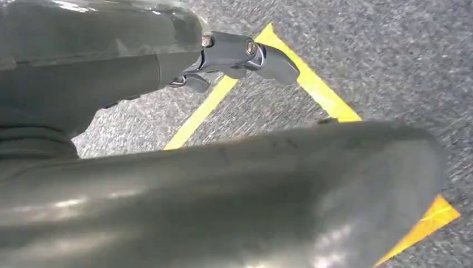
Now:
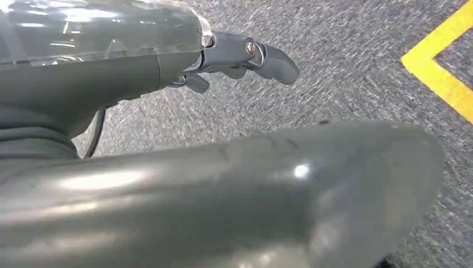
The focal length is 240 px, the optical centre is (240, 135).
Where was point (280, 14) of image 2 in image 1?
out of view
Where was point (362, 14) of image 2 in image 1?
out of view
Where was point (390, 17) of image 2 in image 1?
out of view
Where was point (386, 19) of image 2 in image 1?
out of view
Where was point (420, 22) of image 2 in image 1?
out of view
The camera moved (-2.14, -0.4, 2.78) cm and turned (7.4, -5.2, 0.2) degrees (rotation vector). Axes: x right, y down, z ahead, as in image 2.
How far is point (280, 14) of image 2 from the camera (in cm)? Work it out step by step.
Match in image 1: out of view, so can't triangulate
Depth: about 67.0 cm
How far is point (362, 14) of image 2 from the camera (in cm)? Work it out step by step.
Match in image 1: out of view, so can't triangulate
Depth: about 57.2 cm
